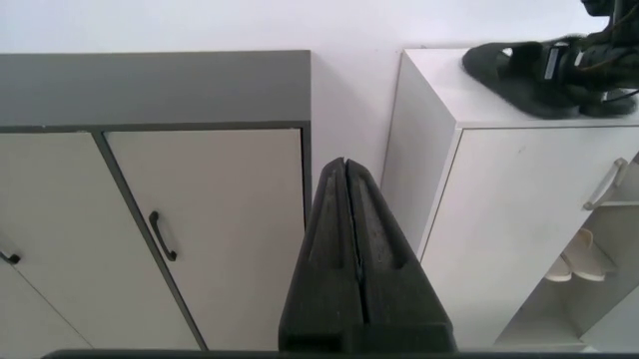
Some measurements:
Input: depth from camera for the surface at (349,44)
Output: 23 in
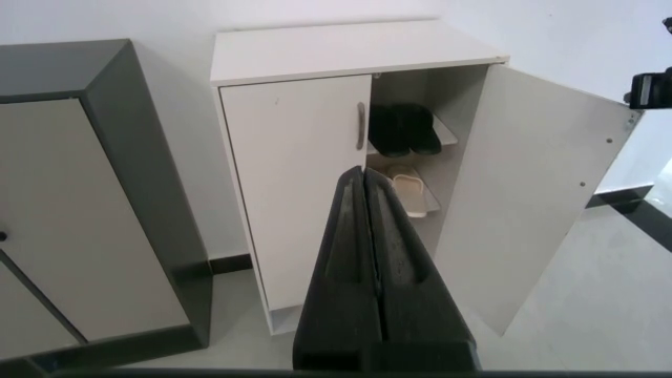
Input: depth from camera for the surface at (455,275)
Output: 36 in
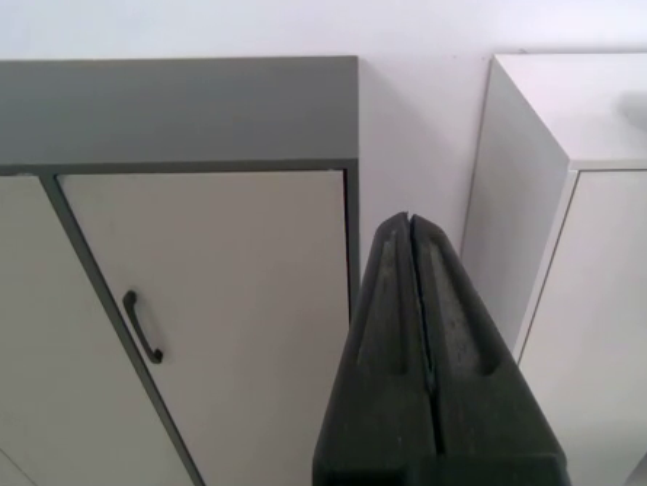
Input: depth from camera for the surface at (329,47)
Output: 23 in
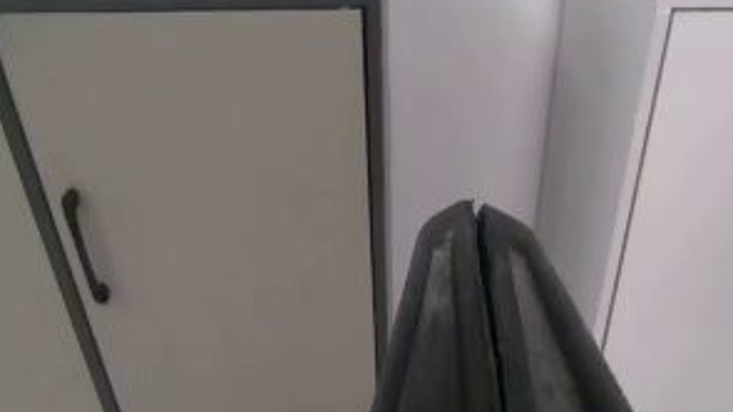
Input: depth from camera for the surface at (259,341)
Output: 27 in
